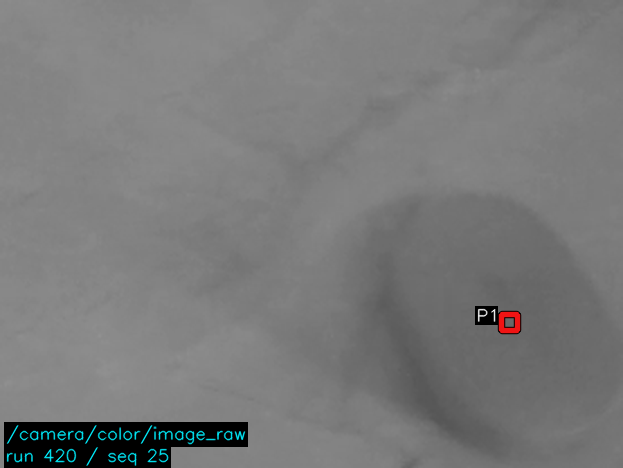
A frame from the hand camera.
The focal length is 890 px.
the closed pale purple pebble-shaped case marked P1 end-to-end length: 7 cm
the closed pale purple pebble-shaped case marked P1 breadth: 5 cm
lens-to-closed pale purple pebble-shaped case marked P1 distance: 20 cm
